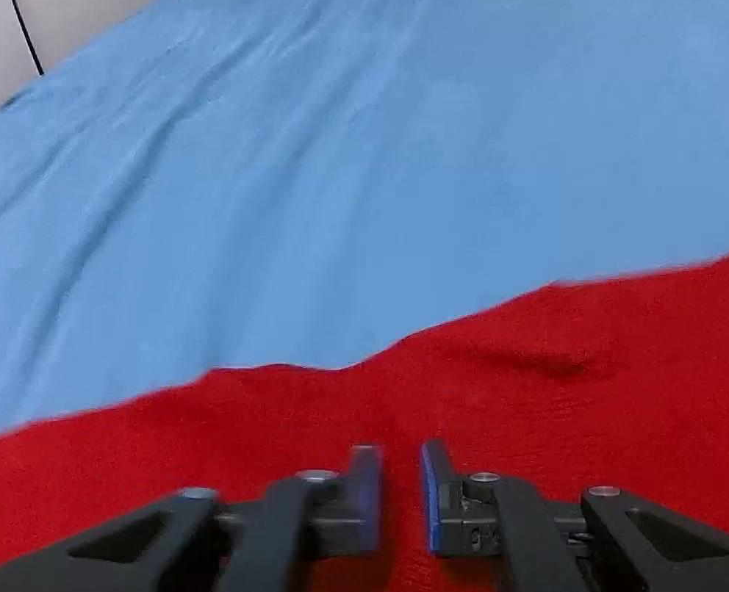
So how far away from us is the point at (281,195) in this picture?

29.4 cm

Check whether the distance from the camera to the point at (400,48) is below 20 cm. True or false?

False

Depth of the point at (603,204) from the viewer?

25.1 cm

